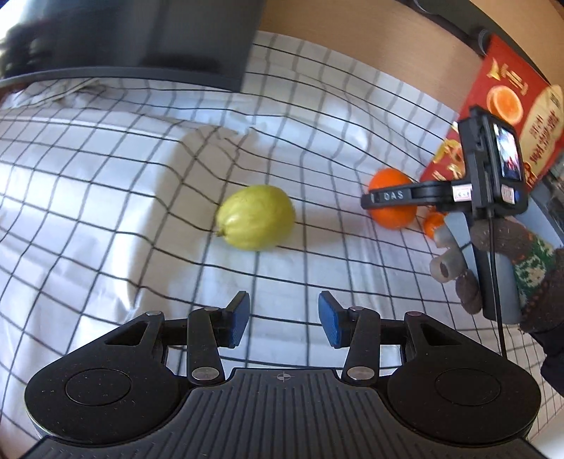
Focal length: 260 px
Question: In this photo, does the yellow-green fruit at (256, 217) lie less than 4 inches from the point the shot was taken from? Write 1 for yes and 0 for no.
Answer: 0

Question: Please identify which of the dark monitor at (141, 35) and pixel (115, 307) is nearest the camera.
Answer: Pixel (115, 307).

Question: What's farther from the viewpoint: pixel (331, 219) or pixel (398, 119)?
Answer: Pixel (398, 119).

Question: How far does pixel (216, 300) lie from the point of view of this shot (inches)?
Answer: About 8.0 inches.

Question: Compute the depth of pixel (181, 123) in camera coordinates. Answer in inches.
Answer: About 11.5 inches.

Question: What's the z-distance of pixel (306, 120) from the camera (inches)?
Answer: About 15.1 inches.

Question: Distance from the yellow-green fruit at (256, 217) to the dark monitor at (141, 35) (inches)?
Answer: About 11.3 inches.

